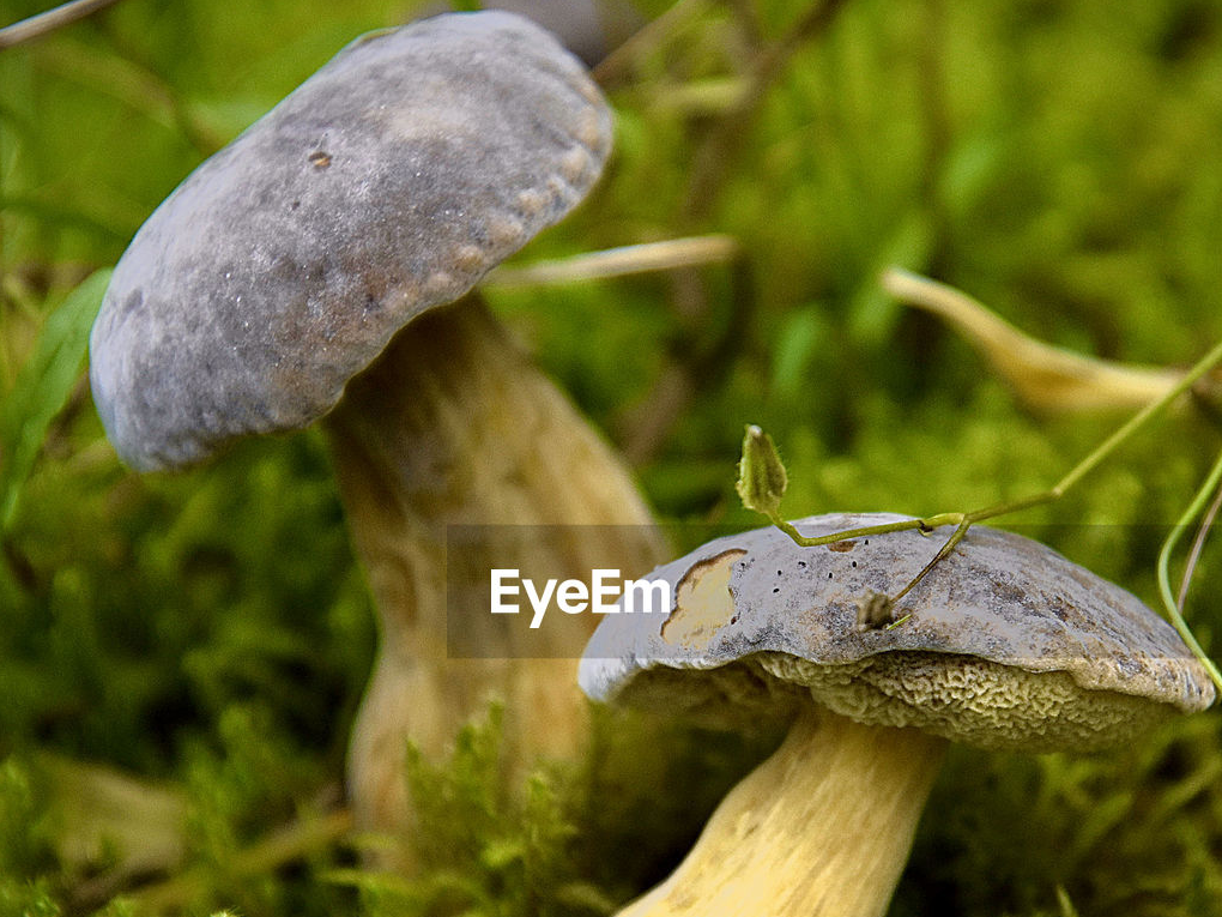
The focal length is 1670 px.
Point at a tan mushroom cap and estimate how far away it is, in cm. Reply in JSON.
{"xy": [921, 668], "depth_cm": 14.6}
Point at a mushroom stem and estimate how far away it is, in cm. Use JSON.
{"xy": [510, 511], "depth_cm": 19.7}
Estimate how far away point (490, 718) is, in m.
0.196
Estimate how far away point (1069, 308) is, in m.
0.275
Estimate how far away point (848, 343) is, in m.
0.257
